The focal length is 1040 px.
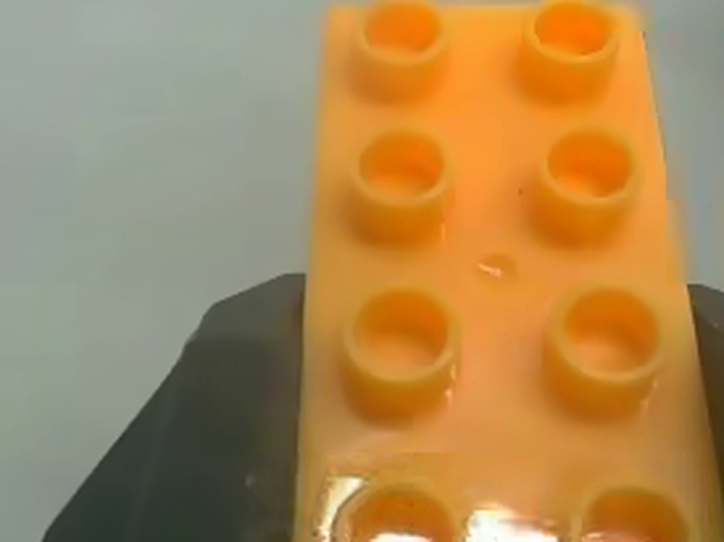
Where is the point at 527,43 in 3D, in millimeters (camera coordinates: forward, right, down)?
(95, 15, -21)

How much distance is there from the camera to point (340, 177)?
9.4 centimetres

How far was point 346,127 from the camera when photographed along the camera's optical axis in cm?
9.6

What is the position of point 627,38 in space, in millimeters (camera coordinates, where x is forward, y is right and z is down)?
(99, 26, -23)

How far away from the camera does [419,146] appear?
0.092m

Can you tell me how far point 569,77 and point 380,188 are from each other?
2.0cm

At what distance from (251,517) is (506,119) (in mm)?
47

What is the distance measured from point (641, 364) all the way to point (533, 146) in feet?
0.075

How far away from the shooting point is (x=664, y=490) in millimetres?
72

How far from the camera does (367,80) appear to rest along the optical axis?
9.7 centimetres

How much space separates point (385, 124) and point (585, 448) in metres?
0.035

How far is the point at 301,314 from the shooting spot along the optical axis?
8.7 centimetres

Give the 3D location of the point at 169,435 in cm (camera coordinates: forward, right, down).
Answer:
(7.0, -1.3, 1.1)

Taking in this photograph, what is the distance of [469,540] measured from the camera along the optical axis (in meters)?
0.075

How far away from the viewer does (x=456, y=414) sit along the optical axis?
8.0cm

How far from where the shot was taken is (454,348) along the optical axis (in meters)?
0.079
